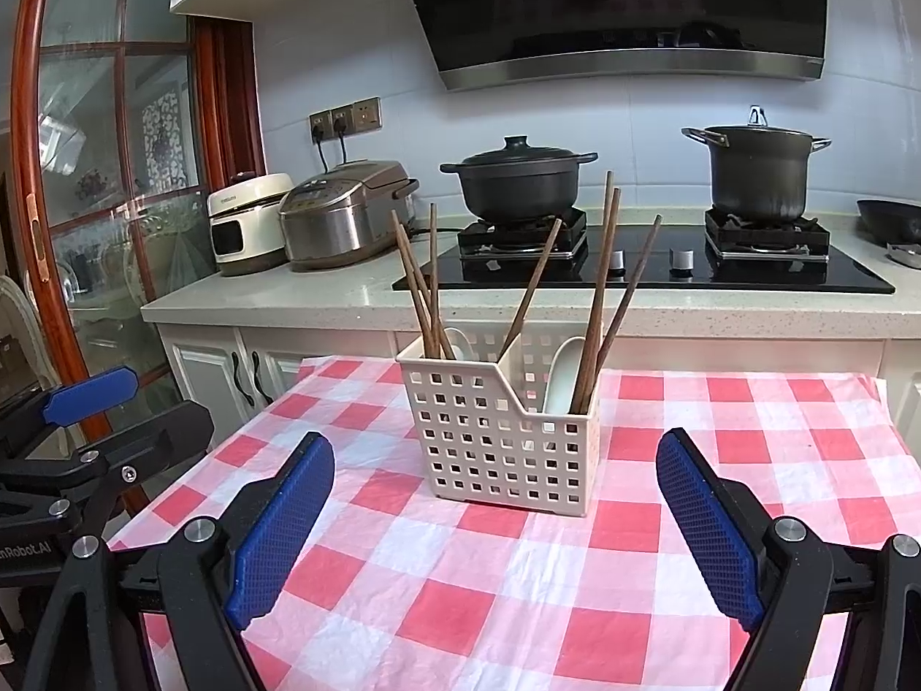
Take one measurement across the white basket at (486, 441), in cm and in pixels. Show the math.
Physical size ≈ 15.7 cm
Opposite edges: (497, 504), (498, 325)
Size in pixels = √((498 − 497)² + (504 − 325)²) = 179 px
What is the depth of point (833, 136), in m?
0.82
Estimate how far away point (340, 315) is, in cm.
68.1
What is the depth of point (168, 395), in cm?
114.8
